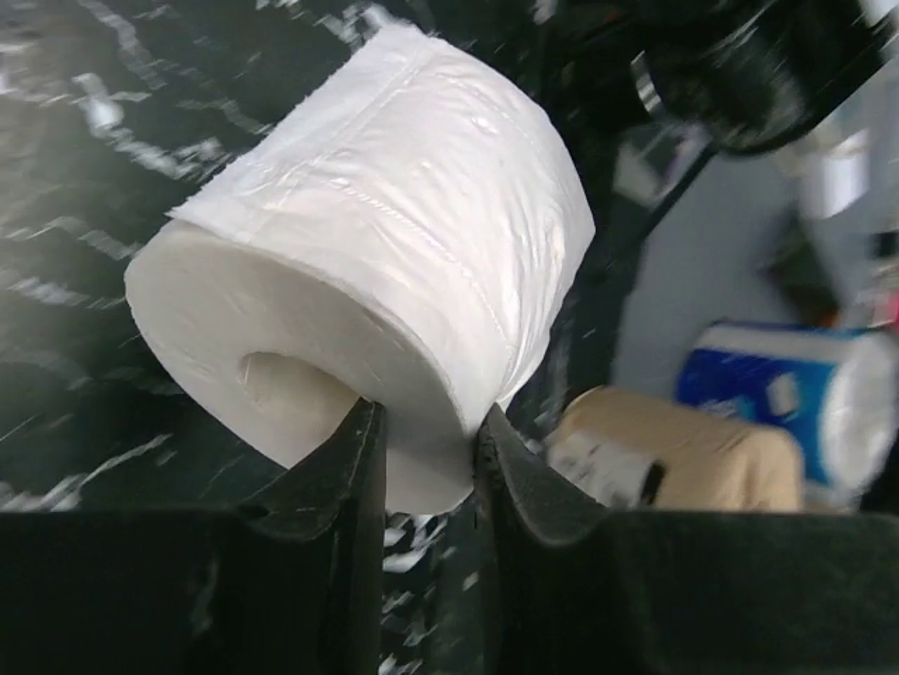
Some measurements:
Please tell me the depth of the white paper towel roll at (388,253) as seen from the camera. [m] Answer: 0.115 m
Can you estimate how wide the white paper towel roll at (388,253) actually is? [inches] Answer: 3.6 in
